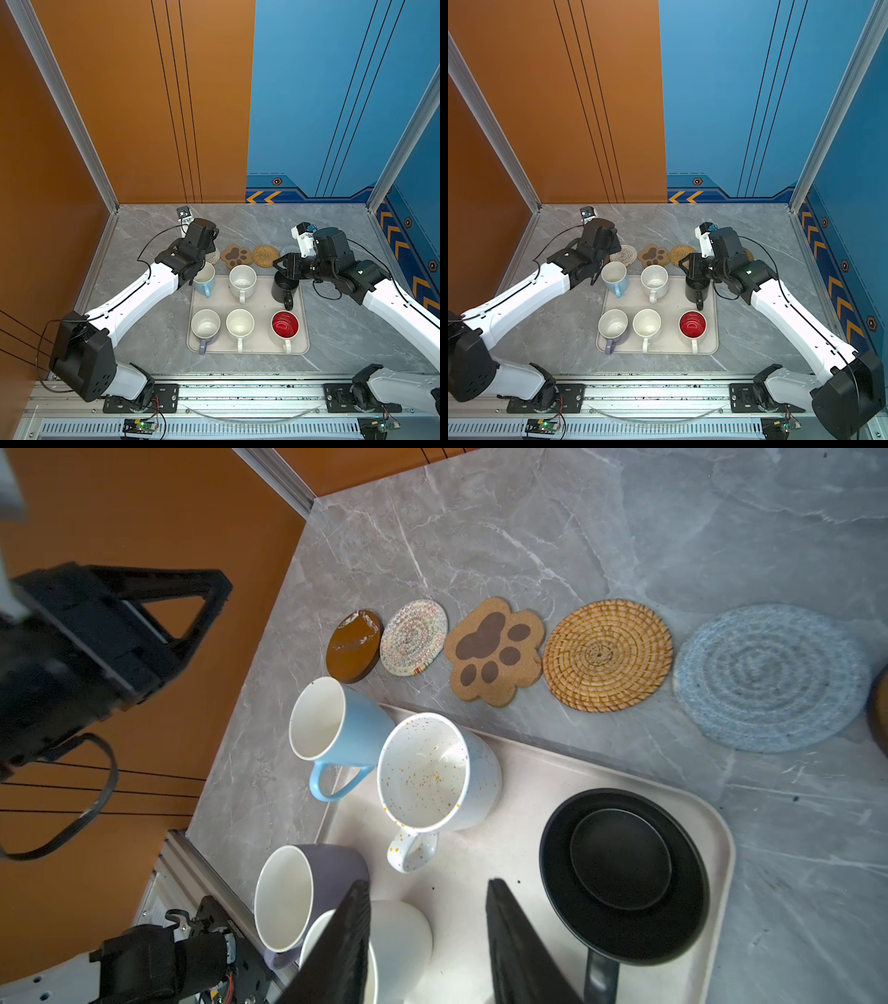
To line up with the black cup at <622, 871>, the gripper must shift right.
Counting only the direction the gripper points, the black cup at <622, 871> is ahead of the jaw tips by 10.3 centimeters.
